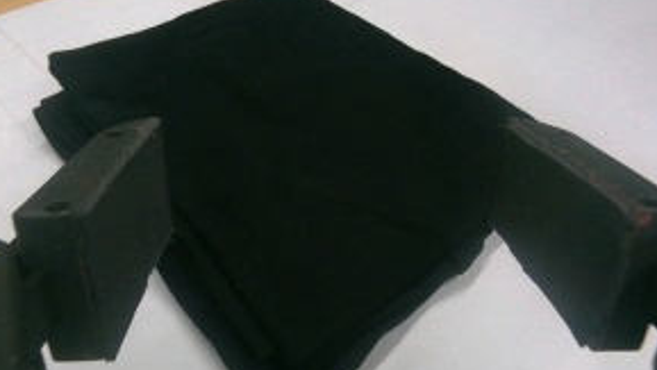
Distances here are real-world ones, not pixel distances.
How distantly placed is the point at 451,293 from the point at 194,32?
0.172 meters

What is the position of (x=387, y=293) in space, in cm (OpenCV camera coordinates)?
(1.9, 3.6, 16.3)

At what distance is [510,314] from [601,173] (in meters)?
0.103

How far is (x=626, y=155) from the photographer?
23.8cm

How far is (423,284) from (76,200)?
0.414 feet

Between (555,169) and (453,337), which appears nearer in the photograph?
(555,169)

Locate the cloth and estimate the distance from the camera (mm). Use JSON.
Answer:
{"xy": [303, 171], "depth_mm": 193}

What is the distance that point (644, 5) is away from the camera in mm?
349

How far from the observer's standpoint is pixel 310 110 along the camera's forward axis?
217mm

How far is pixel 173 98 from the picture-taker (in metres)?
0.217

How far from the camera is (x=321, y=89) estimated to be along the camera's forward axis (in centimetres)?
22.6

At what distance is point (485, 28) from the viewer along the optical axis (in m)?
0.318

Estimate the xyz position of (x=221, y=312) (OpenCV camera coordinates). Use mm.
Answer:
(-35, 41, 158)

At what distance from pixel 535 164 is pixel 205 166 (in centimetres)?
12.7

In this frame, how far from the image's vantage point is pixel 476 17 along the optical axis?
329mm

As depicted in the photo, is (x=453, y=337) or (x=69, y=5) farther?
(x=69, y=5)

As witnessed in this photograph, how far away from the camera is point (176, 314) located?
0.169m

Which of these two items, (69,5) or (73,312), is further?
(69,5)
